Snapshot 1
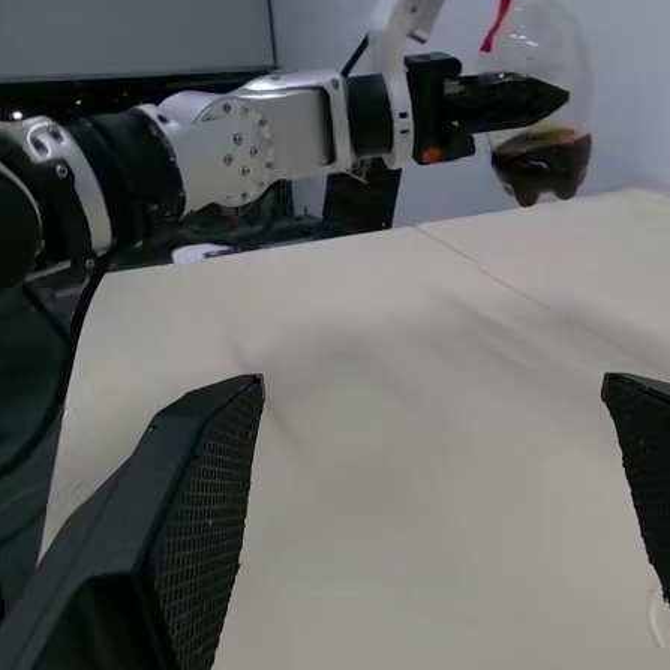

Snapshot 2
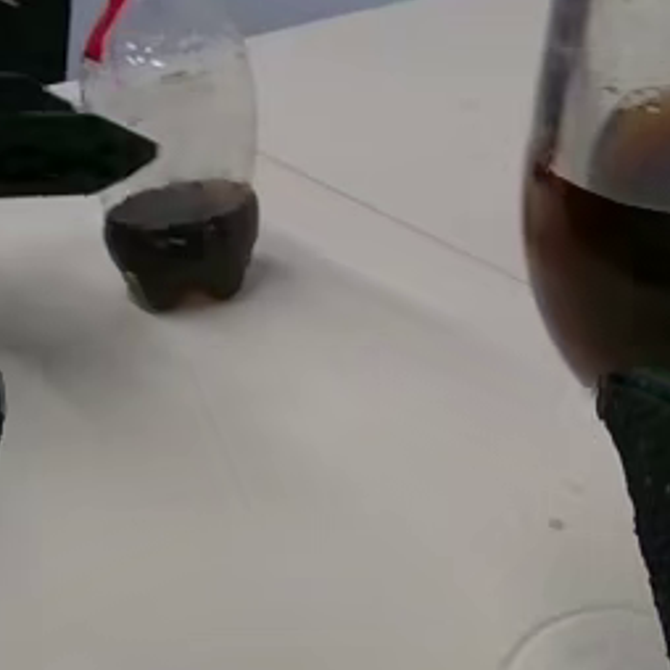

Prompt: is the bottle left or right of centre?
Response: left

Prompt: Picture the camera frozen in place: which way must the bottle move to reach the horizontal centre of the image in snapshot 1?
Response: left

